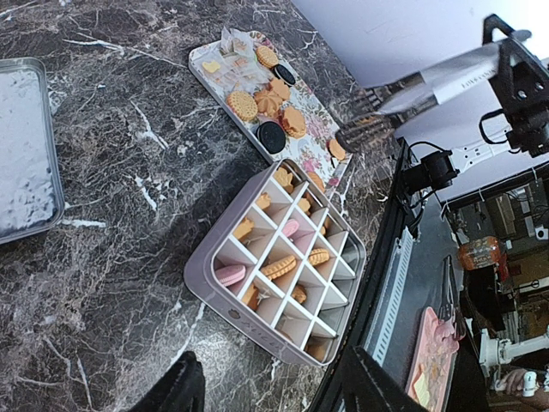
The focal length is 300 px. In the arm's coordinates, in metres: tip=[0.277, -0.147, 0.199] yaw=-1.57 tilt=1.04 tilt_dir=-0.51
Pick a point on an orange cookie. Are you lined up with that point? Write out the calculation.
Orange cookie: at (241, 102)
Spot straight below the gripper: (136, 339)
Gap right in the image ≈ 0.085 m
Gap up in the image ≈ 0.300 m
Image right, in the arm's axes = (cos(yaw), sin(yaw)) = (cos(-1.57), sin(-1.57)) = (0.001, -1.000)
Image up, in the arm's axes = (-sin(yaw), cos(yaw)) = (1.000, 0.001)
Move = gap right × image right + gap up × image up = 0.085 × (0.001, -1.000) + 0.300 × (1.000, 0.001) = (0.300, -0.085) m
Target = tip + move = (0.277, -0.147) + (0.300, -0.085) = (0.577, -0.232) m
Distance to move = √(0.300² + (-0.085)²) = 0.312 m
Lined up (within 0.02 m)? 0.312 ≥ 0.02, so no
